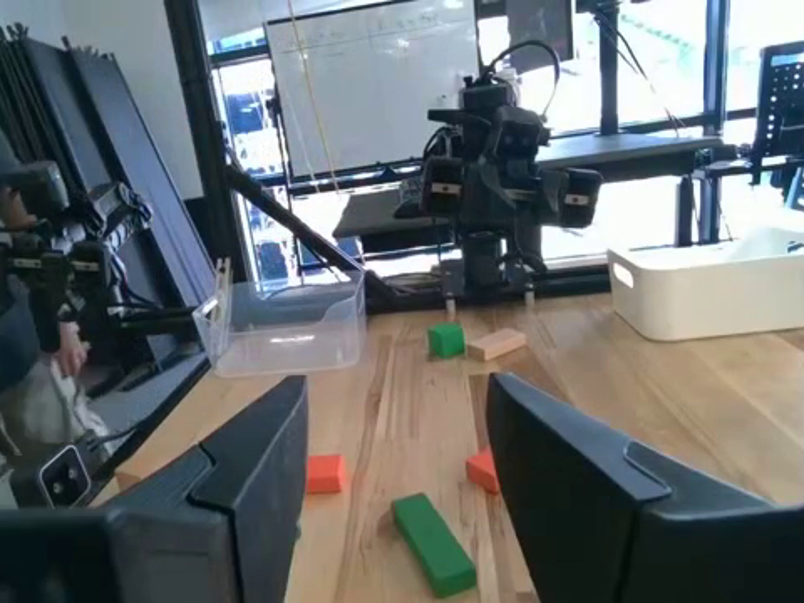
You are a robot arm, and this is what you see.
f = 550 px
The left-right offset of the green block seen at (429, 536) with respect to the end effector is 36 millimeters right.
The red block seen at (325, 466) lies ahead of the gripper tips, along the gripper axis, by 254 millimeters.
In the wrist camera image, the vertical offset of the red block seen at (325, 466) from the gripper's pointing line is 211 millimeters down.
The lateral correction needed for the red block seen at (325, 466) is to the left.
In the gripper's frame, the green block seen at (429, 536) sits relative to its pointing line, up or down, at 198 millimeters down.
